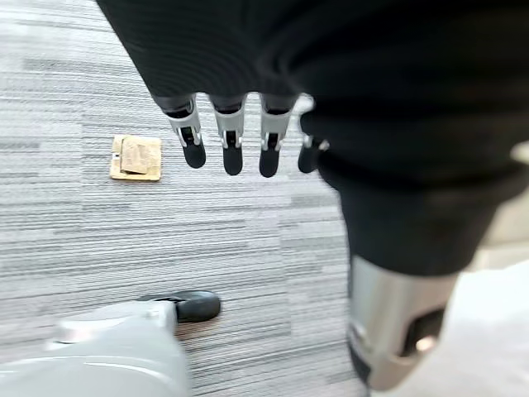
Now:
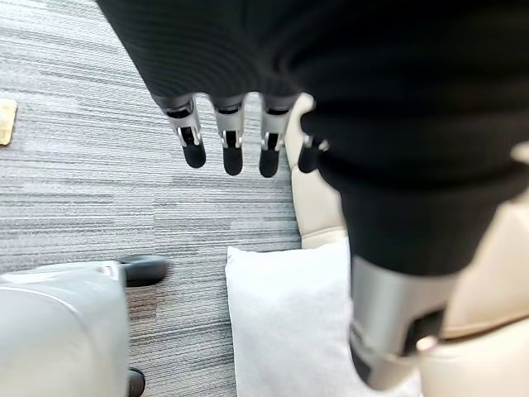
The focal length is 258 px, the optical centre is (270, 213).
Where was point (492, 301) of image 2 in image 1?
out of view
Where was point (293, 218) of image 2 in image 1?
hidden
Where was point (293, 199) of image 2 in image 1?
hidden
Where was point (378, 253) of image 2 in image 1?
on the gripper
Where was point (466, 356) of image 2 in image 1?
out of view
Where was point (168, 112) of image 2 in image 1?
on the gripper
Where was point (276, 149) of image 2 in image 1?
on the gripper
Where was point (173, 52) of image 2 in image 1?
on the gripper
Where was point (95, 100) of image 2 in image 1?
hidden
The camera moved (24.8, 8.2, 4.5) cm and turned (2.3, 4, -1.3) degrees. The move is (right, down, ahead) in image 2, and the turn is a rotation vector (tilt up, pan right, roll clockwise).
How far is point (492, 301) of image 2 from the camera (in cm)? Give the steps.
In image 1: out of view, so can't triangulate
Depth ≈ 42.2 cm
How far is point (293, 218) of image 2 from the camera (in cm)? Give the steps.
In image 1: hidden, so can't triangulate
Depth ≈ 75.8 cm
